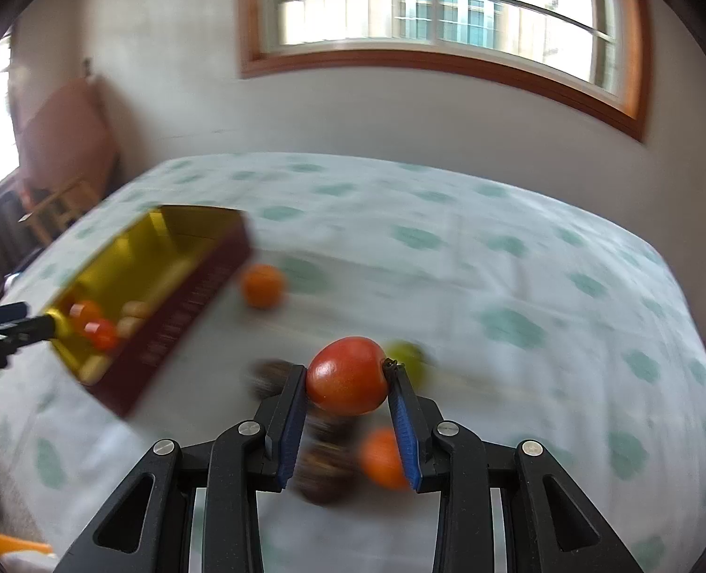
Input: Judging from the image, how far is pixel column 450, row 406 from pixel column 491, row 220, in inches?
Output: approx. 11.7 inches
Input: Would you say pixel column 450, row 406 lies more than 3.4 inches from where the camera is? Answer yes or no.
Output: yes
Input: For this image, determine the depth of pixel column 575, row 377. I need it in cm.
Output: approx. 18.9 centimeters
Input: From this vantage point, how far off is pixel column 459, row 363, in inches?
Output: approx. 8.2 inches
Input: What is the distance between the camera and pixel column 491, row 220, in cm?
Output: approx. 37.7 centimeters
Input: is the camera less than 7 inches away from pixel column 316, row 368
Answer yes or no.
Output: yes
